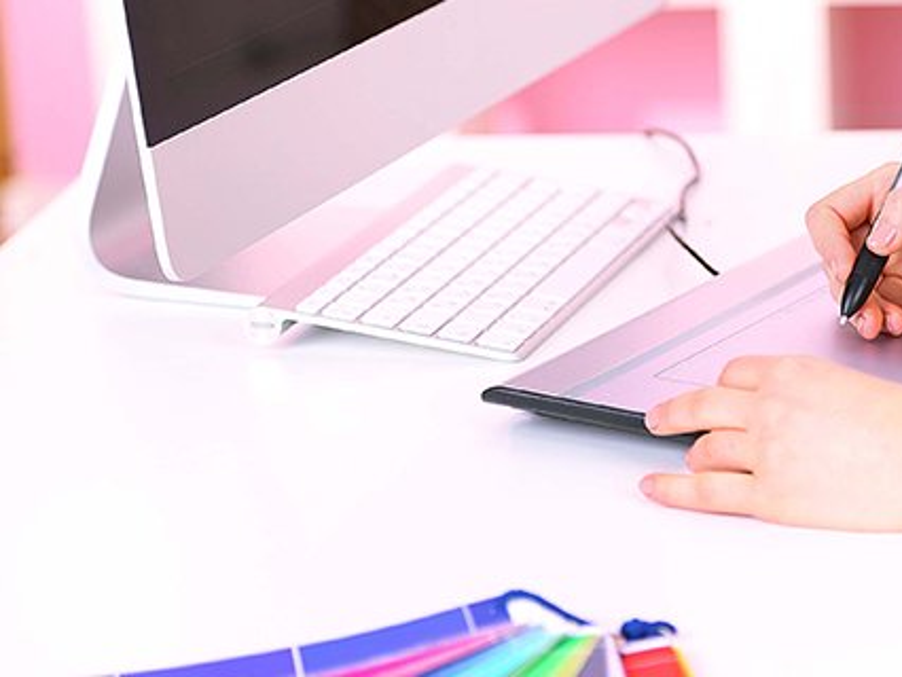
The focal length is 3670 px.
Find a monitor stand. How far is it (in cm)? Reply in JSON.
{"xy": [138, 240], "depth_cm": 215.7}
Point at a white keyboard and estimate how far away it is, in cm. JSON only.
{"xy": [483, 265], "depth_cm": 210.2}
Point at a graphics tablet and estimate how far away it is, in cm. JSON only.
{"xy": [814, 328], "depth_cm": 195.5}
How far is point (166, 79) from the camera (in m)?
1.877
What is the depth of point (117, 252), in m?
2.137
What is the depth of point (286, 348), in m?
2.017
